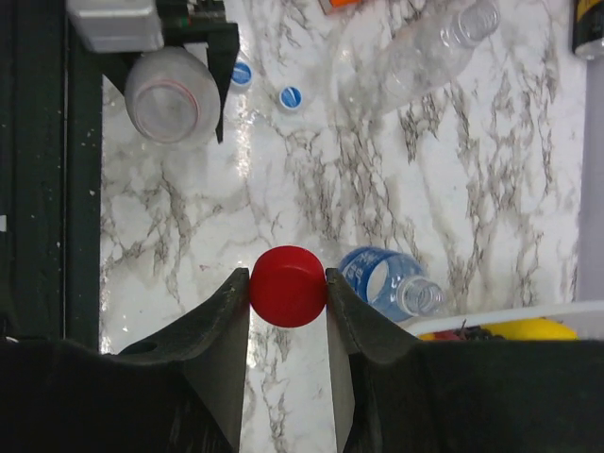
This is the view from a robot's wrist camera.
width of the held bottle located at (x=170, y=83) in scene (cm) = 6
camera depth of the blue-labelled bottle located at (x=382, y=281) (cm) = 31
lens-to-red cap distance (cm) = 14
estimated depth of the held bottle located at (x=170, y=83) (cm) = 22
